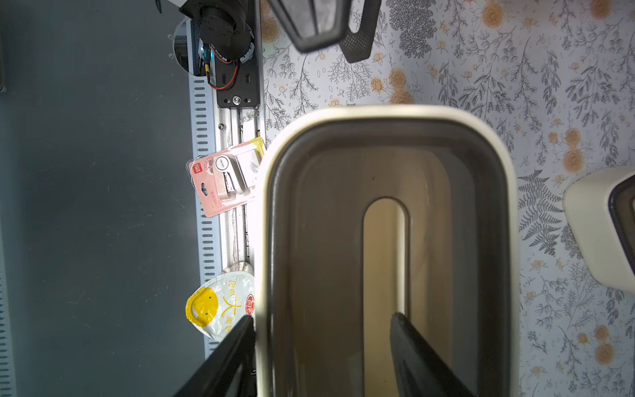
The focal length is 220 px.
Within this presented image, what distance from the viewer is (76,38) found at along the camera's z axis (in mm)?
380

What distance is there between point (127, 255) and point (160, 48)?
1.133ft

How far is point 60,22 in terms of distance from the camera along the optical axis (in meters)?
0.378

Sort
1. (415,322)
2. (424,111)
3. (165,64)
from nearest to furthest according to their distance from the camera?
(424,111)
(415,322)
(165,64)

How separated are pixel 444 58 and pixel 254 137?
1.213ft

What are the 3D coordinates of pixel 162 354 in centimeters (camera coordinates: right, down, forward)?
(-28.9, 26.2, 40.4)

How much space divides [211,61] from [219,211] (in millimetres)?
239

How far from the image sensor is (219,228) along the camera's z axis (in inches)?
15.78

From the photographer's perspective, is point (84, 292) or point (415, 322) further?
point (84, 292)

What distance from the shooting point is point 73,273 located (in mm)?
392

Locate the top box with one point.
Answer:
(378, 115)

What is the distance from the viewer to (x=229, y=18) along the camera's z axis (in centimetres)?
28.4

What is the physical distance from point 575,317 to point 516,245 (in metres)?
0.563

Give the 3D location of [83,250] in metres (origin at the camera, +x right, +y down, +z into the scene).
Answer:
(-0.420, 0.083, 0.392)

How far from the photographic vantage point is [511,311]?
100 millimetres

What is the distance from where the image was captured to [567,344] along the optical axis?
435mm

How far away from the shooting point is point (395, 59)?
40.1 cm
